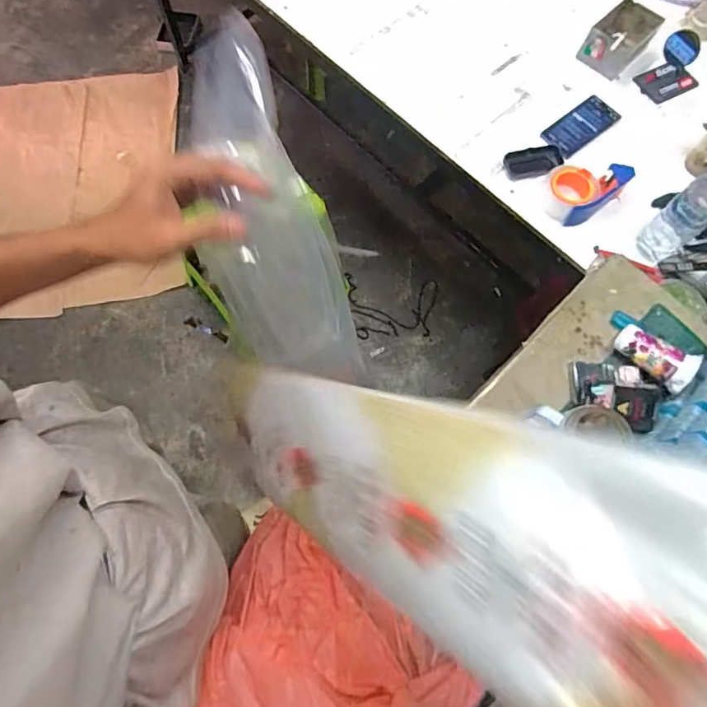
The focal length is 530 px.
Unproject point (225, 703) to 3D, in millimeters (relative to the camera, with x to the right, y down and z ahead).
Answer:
(-130, 341, 613)

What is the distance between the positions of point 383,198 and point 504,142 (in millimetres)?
783

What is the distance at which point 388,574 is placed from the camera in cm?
39.4

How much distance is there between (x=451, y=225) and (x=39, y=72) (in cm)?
176.8

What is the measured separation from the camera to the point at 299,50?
1.738 meters

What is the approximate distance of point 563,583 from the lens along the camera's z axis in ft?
0.966

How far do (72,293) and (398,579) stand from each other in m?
1.517

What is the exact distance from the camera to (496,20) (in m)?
1.081

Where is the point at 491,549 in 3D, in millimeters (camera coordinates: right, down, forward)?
(77, 105, 324)

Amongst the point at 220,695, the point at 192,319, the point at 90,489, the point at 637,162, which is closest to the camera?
the point at 90,489

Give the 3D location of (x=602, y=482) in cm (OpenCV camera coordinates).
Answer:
(12.7, 6.2, 29.0)

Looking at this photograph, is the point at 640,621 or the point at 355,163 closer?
the point at 640,621

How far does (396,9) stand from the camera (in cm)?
107.1

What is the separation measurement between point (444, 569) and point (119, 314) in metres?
1.490

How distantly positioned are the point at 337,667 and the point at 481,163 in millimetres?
815

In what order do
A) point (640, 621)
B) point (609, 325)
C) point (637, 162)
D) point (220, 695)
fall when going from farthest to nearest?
point (637, 162)
point (609, 325)
point (220, 695)
point (640, 621)

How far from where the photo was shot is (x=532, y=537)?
1.003ft

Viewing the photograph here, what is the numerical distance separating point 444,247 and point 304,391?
4.236ft

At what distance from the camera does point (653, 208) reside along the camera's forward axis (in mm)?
952

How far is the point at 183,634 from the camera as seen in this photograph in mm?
590

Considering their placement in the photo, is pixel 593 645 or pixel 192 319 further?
pixel 192 319

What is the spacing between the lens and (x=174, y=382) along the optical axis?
1571 mm

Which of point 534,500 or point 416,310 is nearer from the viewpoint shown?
point 534,500
